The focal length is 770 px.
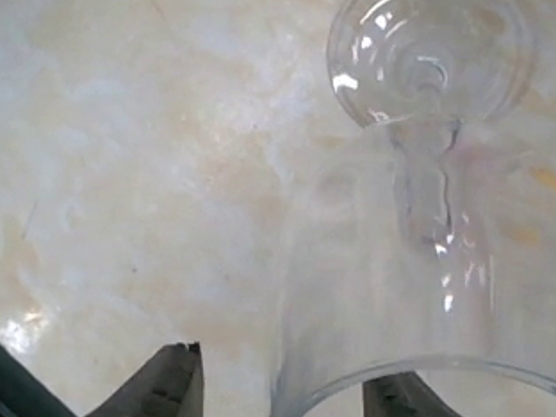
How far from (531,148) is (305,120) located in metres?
0.084

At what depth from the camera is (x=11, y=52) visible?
0.306 m

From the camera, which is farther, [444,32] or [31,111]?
[31,111]

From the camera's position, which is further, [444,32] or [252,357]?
[252,357]

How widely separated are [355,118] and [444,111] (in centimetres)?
3.3

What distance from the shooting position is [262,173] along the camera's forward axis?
303 millimetres

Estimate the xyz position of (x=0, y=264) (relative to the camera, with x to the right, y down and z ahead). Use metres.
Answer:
(-0.121, 0.025, 0.339)

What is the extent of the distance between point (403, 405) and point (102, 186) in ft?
0.763

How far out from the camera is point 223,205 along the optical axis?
1.020ft

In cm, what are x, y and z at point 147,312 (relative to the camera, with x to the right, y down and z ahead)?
(-5.6, 4.5, 33.3)

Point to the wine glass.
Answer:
(469, 298)

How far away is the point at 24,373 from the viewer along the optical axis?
36.0 cm

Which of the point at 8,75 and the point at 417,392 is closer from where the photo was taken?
the point at 417,392

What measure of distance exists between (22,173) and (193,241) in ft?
0.251

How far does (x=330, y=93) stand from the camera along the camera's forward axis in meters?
0.289

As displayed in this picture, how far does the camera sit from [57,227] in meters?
0.328

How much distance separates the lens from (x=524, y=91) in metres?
0.275

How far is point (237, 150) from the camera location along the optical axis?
0.302m
